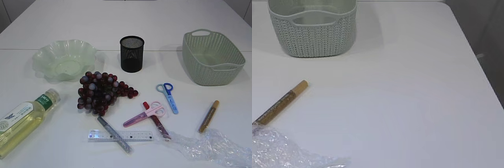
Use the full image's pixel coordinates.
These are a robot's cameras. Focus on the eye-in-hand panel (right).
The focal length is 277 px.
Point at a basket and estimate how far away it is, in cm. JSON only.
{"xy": [313, 25], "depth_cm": 45.8}
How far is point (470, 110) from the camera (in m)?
0.45
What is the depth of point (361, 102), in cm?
45.7
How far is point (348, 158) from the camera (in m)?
0.39
